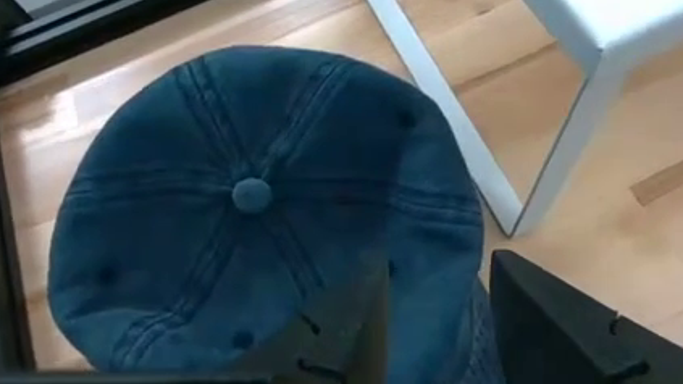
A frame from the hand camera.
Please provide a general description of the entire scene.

A blue cap with a button at the center of its crown rests on a light wooden floor, seen from above. A pale metal frame stands at the upper right, and a dark-framed object is partly visible along the left side. Dark gripper fingers extend into the view from the bottom.

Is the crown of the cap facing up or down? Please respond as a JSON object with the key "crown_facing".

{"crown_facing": "up"}

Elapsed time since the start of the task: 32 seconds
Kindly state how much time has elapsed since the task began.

The elapsed time is 32 seconds.

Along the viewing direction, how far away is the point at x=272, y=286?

Relative to the camera, the point at x=272, y=286 sits at a depth of 9.4 inches.

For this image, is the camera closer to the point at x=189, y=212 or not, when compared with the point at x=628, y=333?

No

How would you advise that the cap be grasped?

Gently pinch a fold of fabric.

